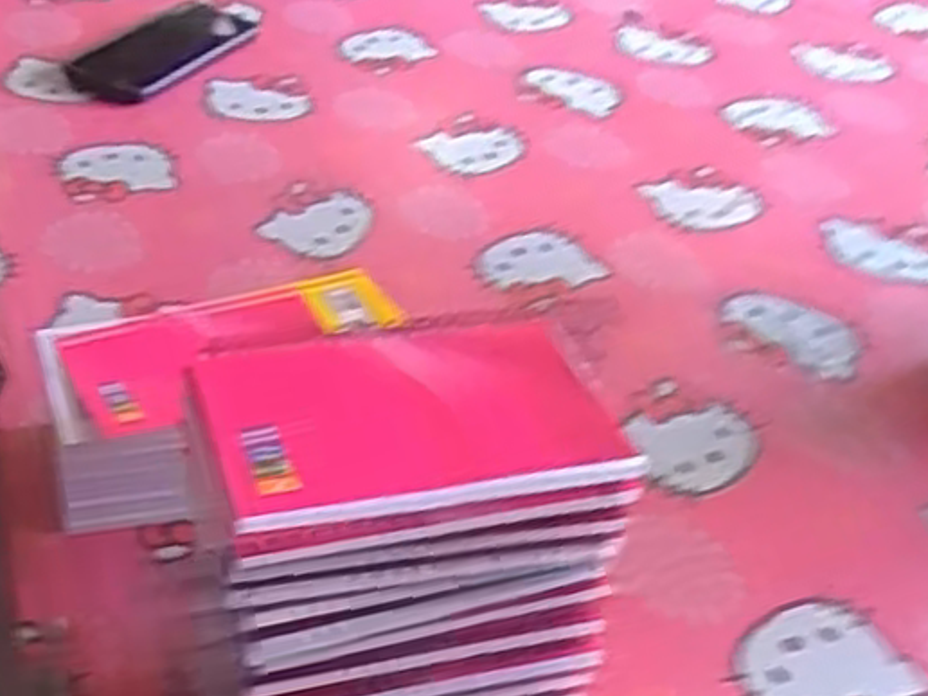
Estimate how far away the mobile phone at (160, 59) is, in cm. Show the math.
Edge pixels: (77, 93), (246, 10)
Actual size across the view ≈ 14.8 cm
Size in the image = sqrt((246 - 77)^2 + (93 - 10)^2) = 188 px
Focal length ≈ 1230 px
Distance = focal length * actual size / size in the image = 1230 * 14.8 / 188 = 96.8 cm
